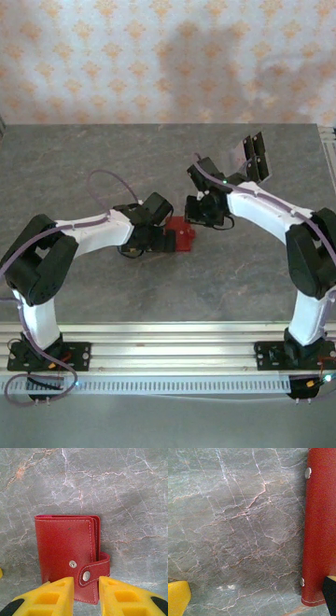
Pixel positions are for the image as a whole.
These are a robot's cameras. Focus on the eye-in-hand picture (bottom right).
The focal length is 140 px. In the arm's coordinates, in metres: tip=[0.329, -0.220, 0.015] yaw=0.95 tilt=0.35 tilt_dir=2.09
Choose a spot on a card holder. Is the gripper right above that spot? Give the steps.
Card holder: at (335, 518)
Going straight down, the gripper lands at: (253, 579)
Offset right in the picture ≈ 0.050 m
Offset up in the picture ≈ 0.043 m
Picture right, in the arm's axes = (cos(yaw), sin(yaw)) = (cos(0.95), sin(0.95)) = (0.582, 0.813)
Picture up, in the arm's axes = (-sin(yaw), cos(yaw)) = (-0.813, 0.582)
Move = offset right × picture right + offset up × picture up = 0.050 × (0.582, 0.813) + 0.043 × (-0.813, 0.582) = (-0.006, 0.066) m
Target = tip + move = (0.329, -0.220) + (-0.006, 0.066) = (0.323, -0.154) m
Distance to move = √((-0.006)² + 0.066²) = 0.066 m
Lined up (within 0.02 m)? 0.066 ≥ 0.02, so no
